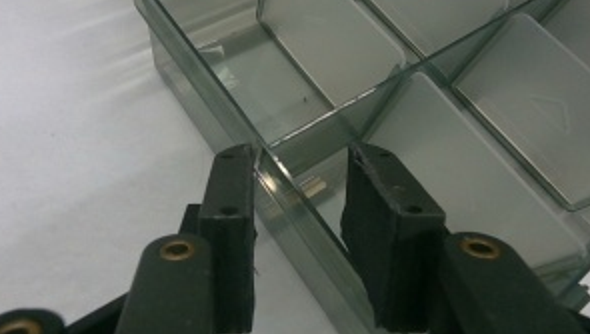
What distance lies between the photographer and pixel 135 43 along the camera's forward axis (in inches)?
9.21

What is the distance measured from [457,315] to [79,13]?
0.921 ft

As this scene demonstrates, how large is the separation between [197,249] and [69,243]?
0.147 metres

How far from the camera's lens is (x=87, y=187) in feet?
0.652

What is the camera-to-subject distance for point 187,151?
0.632ft

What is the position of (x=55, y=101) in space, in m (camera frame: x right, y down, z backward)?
(-0.134, -0.037, -0.232)

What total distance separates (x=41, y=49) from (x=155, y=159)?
0.436ft

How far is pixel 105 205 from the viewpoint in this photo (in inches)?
7.52

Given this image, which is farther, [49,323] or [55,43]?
[55,43]

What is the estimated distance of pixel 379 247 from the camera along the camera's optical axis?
0.084 meters

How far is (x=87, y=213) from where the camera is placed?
19.2cm

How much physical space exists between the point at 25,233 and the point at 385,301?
0.185 m

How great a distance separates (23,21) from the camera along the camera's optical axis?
27.8 centimetres

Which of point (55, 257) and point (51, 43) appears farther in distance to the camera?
point (51, 43)

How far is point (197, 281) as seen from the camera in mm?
63

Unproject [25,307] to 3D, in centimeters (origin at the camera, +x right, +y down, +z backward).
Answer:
(-11.7, 6.0, -18.1)

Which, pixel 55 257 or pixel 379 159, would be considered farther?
pixel 55 257
